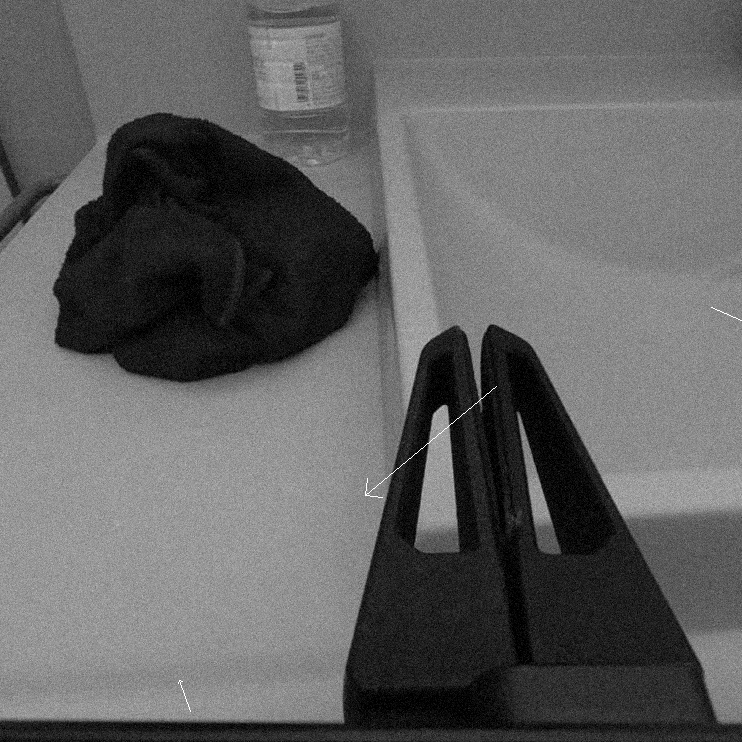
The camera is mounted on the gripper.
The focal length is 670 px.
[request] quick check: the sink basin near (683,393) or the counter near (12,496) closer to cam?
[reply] counter
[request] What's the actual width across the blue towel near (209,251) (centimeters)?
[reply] 13.8
